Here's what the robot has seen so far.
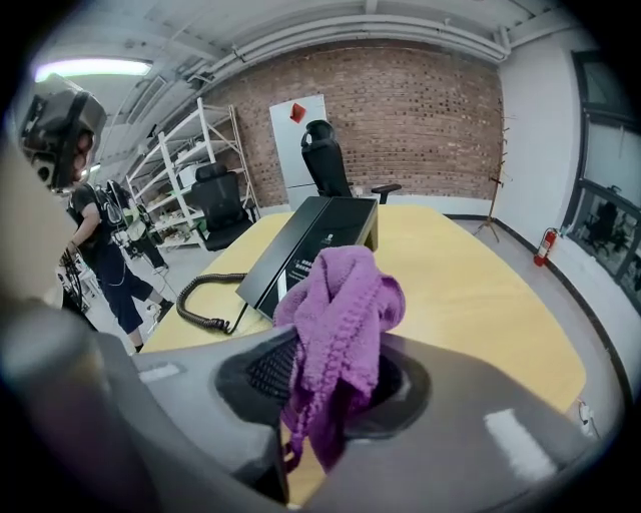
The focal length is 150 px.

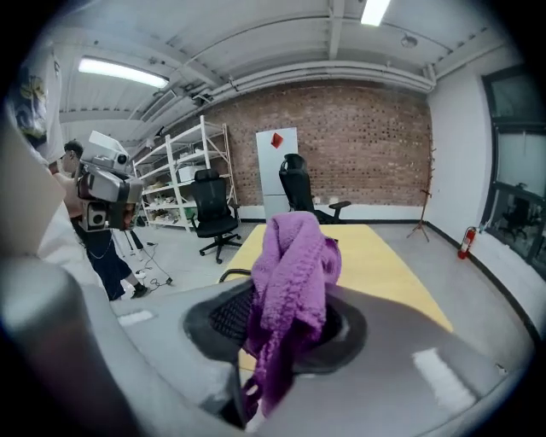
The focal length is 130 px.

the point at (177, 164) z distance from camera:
1.96 m.
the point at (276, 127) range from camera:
1.84 m.
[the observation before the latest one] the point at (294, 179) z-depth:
1.39 m.
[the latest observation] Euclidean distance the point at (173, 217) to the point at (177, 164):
1.36 m.
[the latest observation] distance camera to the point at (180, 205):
2.11 m.
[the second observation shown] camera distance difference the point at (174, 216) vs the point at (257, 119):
0.81 m.
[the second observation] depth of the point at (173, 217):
2.62 m.
